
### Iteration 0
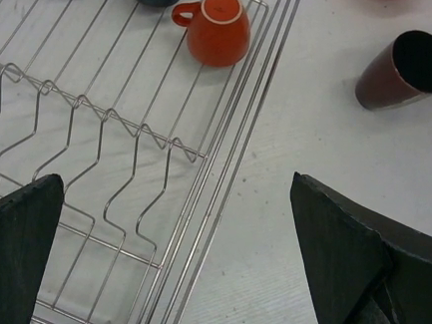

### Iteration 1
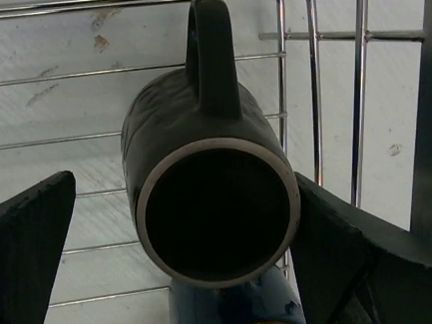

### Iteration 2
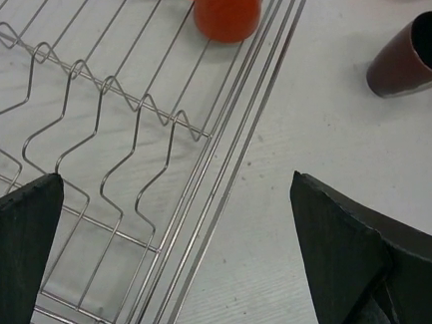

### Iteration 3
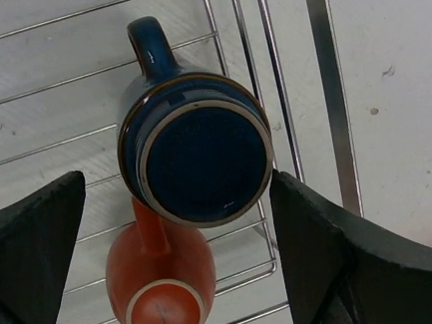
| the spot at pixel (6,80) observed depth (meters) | 0.21 |
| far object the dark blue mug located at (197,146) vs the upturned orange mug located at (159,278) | upturned orange mug |
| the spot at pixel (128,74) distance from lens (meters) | 0.23 |
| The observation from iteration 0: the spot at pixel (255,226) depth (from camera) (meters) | 0.39 |
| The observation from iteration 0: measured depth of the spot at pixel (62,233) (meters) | 0.35 |
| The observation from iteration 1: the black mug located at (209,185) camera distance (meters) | 0.12 |
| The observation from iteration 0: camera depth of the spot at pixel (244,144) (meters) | 0.36 |
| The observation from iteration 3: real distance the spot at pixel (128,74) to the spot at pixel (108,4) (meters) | 0.04 |
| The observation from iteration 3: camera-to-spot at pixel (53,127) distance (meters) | 0.23 |
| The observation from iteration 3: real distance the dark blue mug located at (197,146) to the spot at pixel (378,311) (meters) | 0.09 |
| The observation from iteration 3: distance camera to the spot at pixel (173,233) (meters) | 0.21 |
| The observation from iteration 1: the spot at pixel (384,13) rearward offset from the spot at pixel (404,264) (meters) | 0.14 |
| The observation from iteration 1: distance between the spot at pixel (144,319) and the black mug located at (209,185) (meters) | 0.16 |
